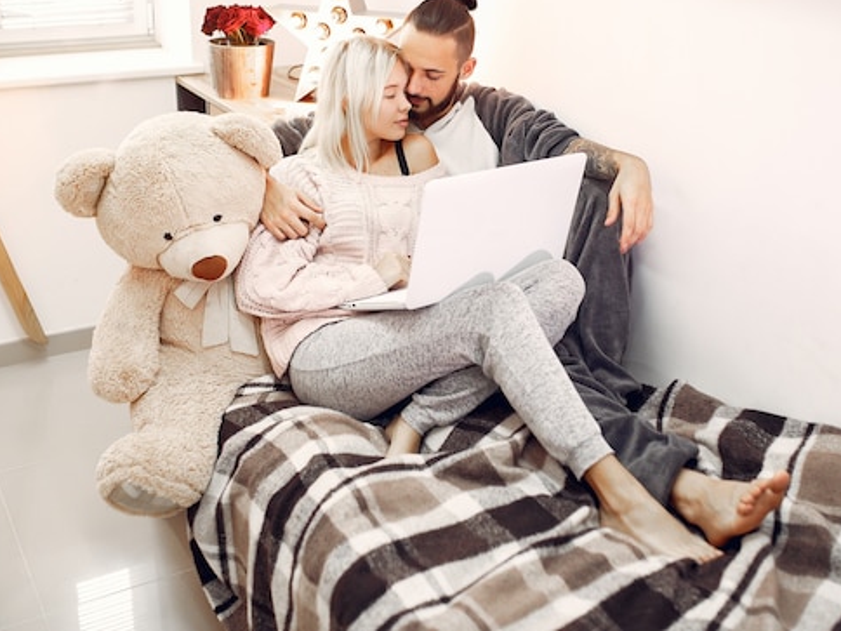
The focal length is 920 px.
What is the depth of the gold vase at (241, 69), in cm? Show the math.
Endpoints: (209, 69), (272, 69)
Real size ~ 16.3 cm
Size in the image = 272 - 209 = 63 px
Distance from the camera = focal length * real size / size in the image = 920 * 16.3 / 63 = 238.0 cm
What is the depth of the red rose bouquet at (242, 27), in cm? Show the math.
Endpoints: (201, 23), (274, 26)
Real size ~ 18.7 cm
Size in the image = sqrt((274 - 201)**2 + (26 - 23)**2) = 73 px
Distance from the camera = focal length * real size / size in the image = 920 * 18.7 / 73 = 235.7 cm
